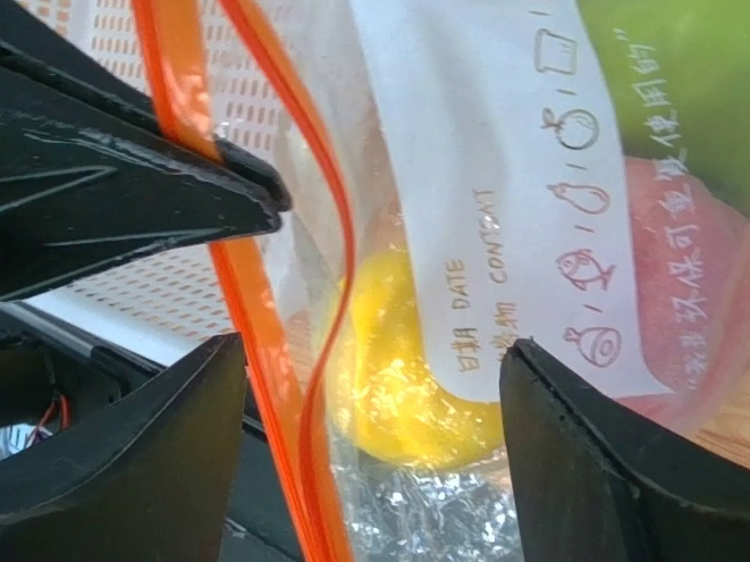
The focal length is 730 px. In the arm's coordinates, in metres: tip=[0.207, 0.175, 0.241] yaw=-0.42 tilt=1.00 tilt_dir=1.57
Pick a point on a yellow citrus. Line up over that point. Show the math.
Yellow citrus: at (405, 372)
Going straight down, the gripper lands at: (447, 335)
Offset right in the picture: about -0.015 m
Offset up in the picture: about -0.010 m
Picture right, in the arm's axes = (cos(yaw), sin(yaw)) = (cos(-0.42), sin(-0.42)) = (0.913, -0.408)
Picture up, in the arm's axes = (-sin(yaw), cos(yaw)) = (0.408, 0.913)
Move = offset right * picture right + offset up * picture up = -0.015 * (0.913, -0.408) + (-0.010) * (0.408, 0.913) = (-0.018, -0.003) m
Target = tip + move = (0.207, 0.175) + (-0.018, -0.003) = (0.189, 0.172) m
Distance to move = sqrt((-0.018)^2 + (-0.003)^2) = 0.018 m
Lined up before the move (within 0.02 m)? 0.018 < 0.02, so yes
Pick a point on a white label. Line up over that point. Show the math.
White label: at (490, 150)
Going straight down, the gripper lands at: (447, 335)
Offset right in the picture: about 0.014 m
Offset up in the picture: about 0.044 m
Picture right, in the arm's axes = (cos(yaw), sin(yaw)) = (cos(-0.42), sin(-0.42)) = (0.913, -0.408)
Picture up, in the arm's axes = (-sin(yaw), cos(yaw)) = (0.408, 0.913)
Move = offset right * picture right + offset up * picture up = 0.014 * (0.913, -0.408) + 0.044 * (0.408, 0.913) = (0.031, 0.034) m
Target = tip + move = (0.207, 0.175) + (0.031, 0.034) = (0.238, 0.209) m
Distance to move = sqrt(0.031^2 + 0.034^2) = 0.046 m
Lined up before the move (within 0.02 m)? 0.046 >= 0.02, so no
